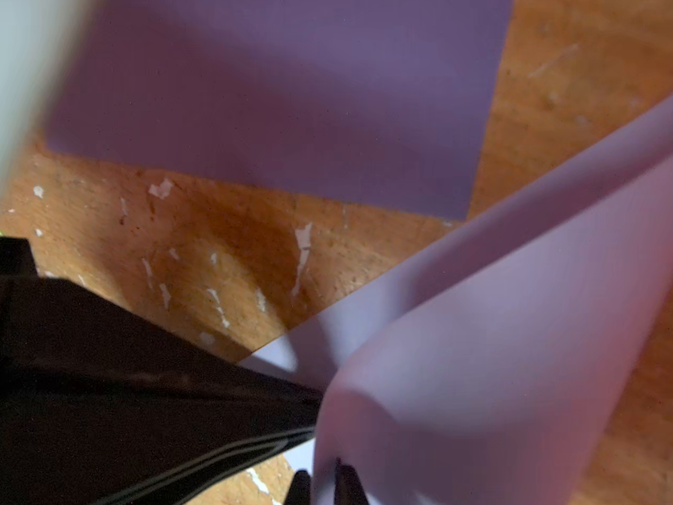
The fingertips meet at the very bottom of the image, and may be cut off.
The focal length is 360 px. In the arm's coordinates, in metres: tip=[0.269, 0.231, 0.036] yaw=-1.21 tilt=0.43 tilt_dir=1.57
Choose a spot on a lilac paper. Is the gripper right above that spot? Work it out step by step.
Lilac paper: at (304, 83)
Spot straight below the gripper: (334, 470)
Offset right in the picture ≈ -0.015 m
Offset up in the picture ≈ 0.096 m
Picture right, in the arm's axes = (cos(yaw), sin(yaw)) = (cos(-1.21), sin(-1.21)) = (0.353, -0.936)
Picture up, in the arm's axes = (-sin(yaw), cos(yaw)) = (0.936, 0.353)
Move = offset right * picture right + offset up * picture up = -0.015 * (0.353, -0.936) + 0.096 * (0.936, 0.353) = (0.085, 0.048) m
Target = tip + move = (0.269, 0.231) + (0.085, 0.048) = (0.354, 0.279) m
Distance to move = sqrt(0.085^2 + 0.048^2) = 0.098 m
Lined up (within 0.02 m)? 0.098 >= 0.02, so no
